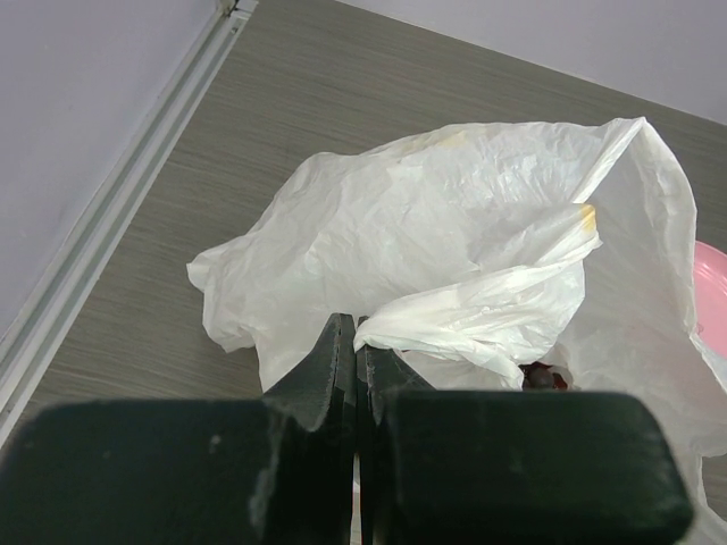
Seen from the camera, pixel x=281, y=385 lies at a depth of 3.5 in.
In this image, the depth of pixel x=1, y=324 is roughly 15.4 in.
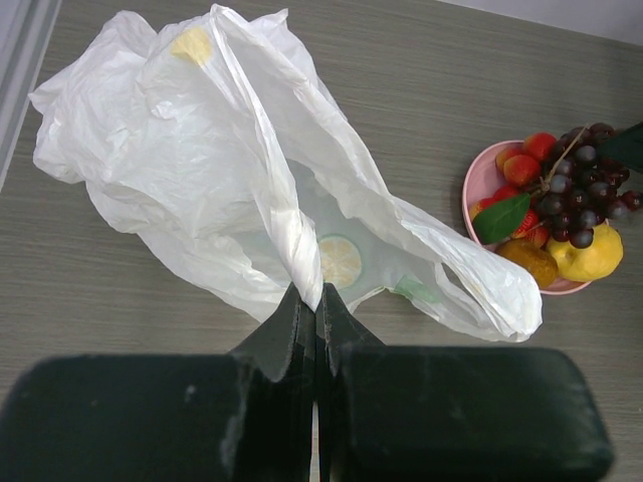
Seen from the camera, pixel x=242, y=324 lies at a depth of 15.3 in.
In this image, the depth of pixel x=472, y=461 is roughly 1.1 in.
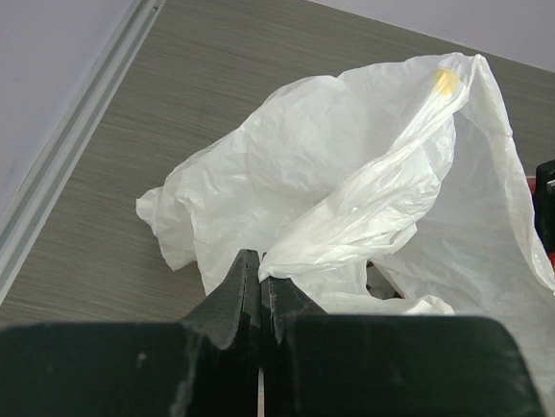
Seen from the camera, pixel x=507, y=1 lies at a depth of 22.3 in.
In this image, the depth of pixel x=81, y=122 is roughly 18.6 in.
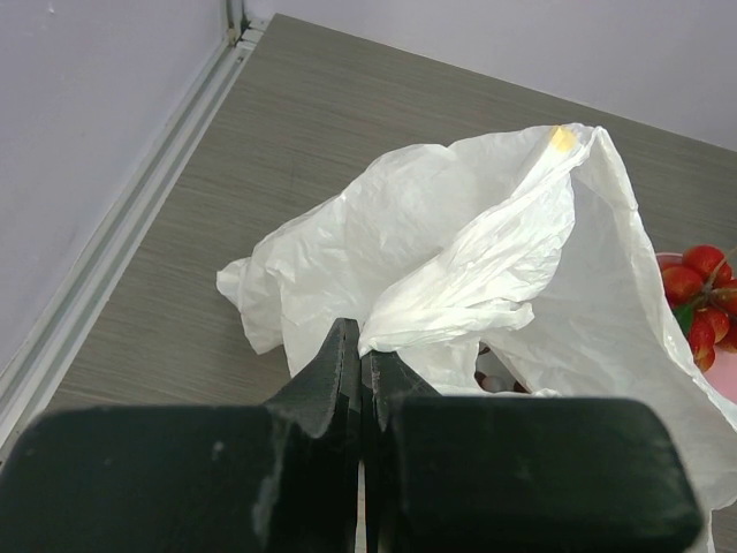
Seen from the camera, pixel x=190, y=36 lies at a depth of 22.3 in.
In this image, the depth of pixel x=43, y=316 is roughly 16.7 in.
